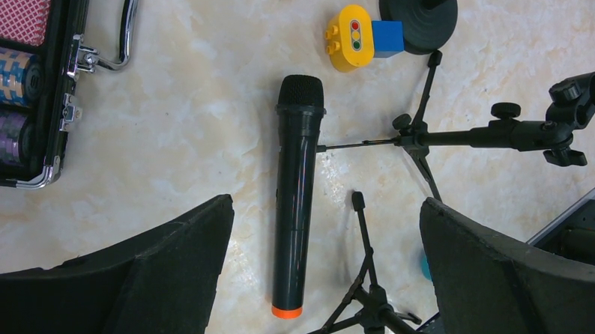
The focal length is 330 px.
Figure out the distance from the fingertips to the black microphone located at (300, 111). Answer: Approximately 16.7 centimetres
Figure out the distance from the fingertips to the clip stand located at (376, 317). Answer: Approximately 20.6 centimetres
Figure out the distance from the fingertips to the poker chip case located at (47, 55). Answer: Approximately 23.7 centimetres
